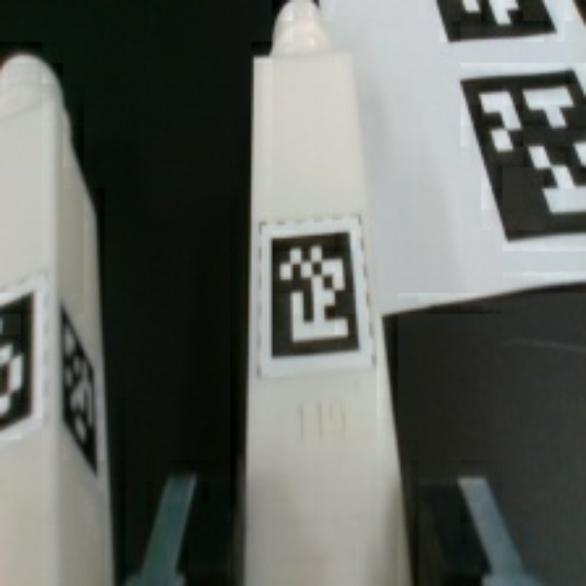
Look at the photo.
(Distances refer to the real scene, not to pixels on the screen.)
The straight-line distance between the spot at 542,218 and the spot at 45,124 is 158mm.
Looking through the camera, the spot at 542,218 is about 141mm away.
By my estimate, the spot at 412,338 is 126mm from the camera.
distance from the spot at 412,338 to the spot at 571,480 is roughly 46mm
